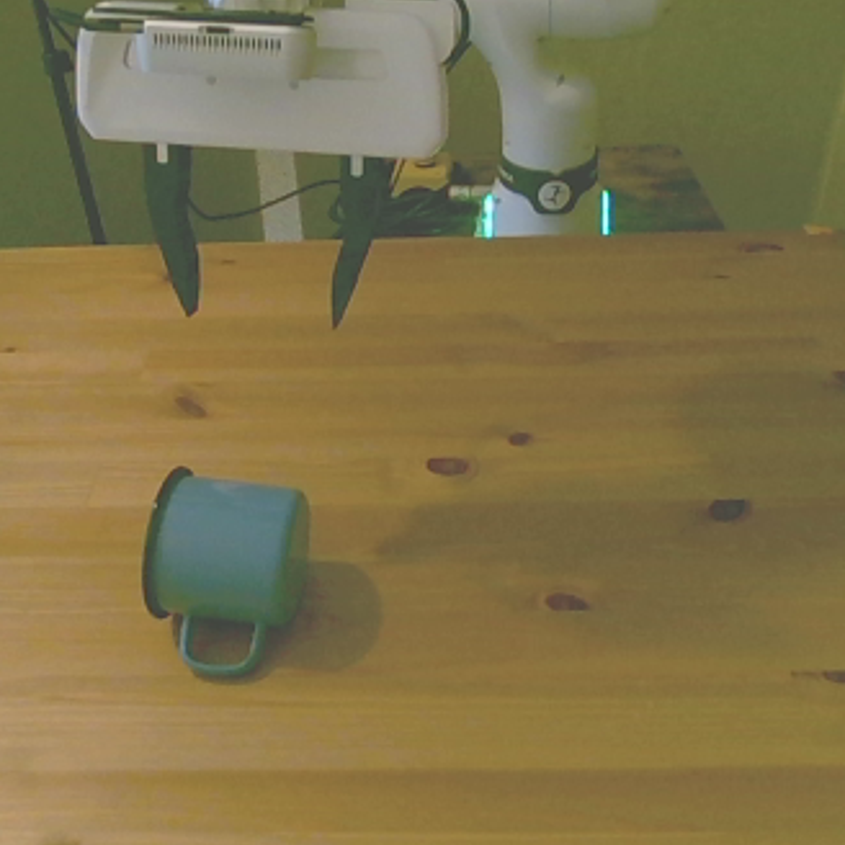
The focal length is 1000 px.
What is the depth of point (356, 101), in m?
0.516
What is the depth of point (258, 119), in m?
0.527
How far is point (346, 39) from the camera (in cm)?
51.0
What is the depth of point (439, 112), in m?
0.512
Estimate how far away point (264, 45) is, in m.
0.518
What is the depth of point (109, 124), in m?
0.543
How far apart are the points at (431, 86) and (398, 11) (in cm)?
4.0
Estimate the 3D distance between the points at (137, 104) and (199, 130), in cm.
3.6
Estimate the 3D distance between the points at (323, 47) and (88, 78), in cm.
12.9
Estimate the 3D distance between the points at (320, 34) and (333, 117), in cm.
4.2
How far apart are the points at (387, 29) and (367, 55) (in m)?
0.017
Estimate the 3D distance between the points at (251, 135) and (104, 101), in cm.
8.3
